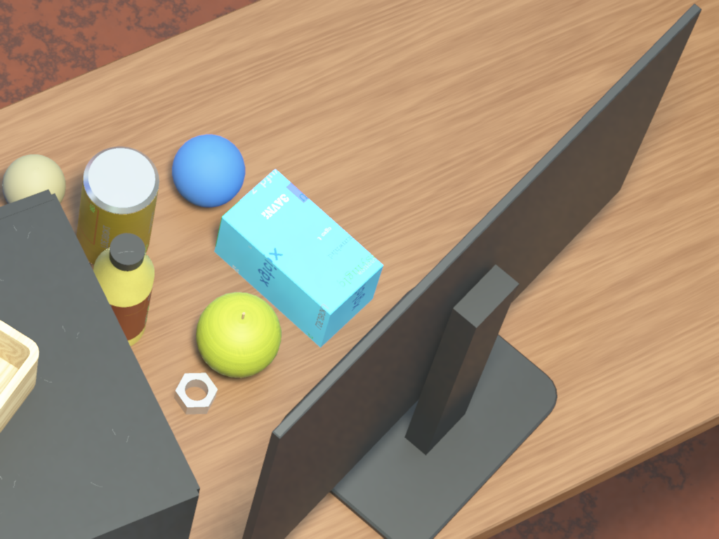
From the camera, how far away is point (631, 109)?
2616 millimetres

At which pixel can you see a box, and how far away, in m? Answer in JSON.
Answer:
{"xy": [298, 257], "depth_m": 2.796}

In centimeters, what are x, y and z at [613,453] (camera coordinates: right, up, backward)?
(22.7, -16.4, -283.4)

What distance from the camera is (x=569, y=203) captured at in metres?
2.685

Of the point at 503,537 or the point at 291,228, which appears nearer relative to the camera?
the point at 291,228

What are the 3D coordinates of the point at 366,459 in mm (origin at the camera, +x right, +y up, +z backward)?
(6, -167, -2788)

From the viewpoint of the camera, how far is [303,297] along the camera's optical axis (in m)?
2.793

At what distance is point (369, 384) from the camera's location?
2.501m

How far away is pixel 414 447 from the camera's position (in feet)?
9.185

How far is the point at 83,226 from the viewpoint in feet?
9.180

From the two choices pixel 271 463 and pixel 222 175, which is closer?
pixel 271 463

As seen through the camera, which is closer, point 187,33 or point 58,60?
point 187,33

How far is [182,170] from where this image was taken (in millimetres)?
2841

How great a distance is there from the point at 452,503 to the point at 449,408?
0.337 ft

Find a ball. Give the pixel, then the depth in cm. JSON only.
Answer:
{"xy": [33, 178], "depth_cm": 281.3}

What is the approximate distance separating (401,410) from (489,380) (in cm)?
15.5

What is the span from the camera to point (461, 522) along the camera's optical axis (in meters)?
2.785

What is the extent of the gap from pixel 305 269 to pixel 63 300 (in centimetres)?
24.5

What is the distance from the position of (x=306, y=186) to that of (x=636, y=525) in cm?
75.6
